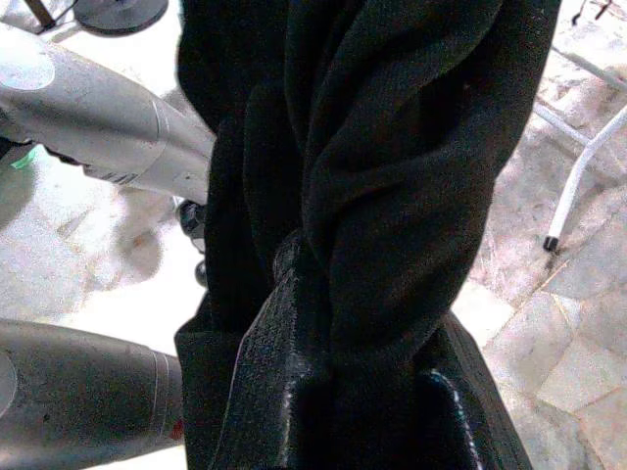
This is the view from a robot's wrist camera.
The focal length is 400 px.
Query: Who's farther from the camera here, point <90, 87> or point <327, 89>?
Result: point <90, 87>
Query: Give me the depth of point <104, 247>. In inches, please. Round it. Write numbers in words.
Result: thirty-eight inches
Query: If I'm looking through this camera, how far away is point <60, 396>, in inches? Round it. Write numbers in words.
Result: nine inches
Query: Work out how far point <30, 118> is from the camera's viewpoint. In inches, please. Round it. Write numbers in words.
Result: eleven inches
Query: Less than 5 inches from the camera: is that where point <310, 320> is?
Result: yes
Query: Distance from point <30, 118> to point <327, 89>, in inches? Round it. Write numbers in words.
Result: twelve inches
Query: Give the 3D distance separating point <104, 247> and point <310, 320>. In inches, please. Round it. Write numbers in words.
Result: forty inches
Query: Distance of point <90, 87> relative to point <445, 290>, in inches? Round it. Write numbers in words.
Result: thirteen inches
